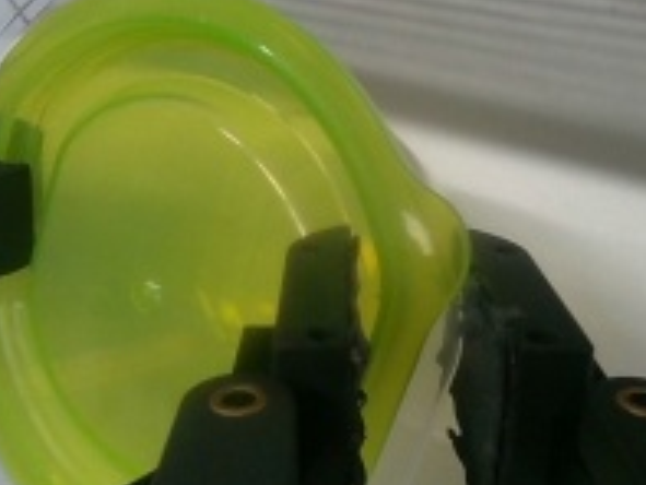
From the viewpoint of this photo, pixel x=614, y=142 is 19 centimetres away.
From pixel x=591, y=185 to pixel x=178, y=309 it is 11 centimetres.
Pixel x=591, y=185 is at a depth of 19 centimetres.
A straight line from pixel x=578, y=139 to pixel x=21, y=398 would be 15 centimetres long.
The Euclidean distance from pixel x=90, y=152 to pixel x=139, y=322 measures 4 centimetres.
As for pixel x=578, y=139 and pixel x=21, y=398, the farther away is pixel x=578, y=139.
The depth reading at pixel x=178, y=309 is 13 centimetres.
